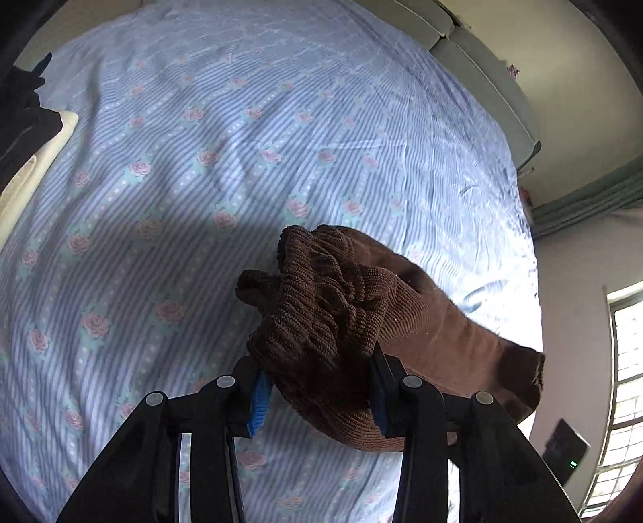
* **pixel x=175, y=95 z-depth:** 193mm
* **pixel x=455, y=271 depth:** 334mm
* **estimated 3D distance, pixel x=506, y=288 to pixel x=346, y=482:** 516mm
